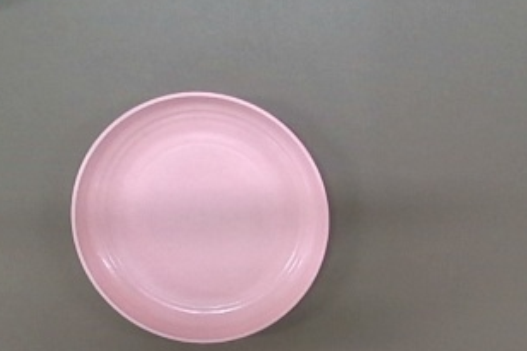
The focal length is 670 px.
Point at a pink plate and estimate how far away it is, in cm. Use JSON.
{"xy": [199, 196], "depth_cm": 53.1}
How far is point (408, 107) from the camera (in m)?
0.515
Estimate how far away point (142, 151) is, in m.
0.519
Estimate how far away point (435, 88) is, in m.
0.511
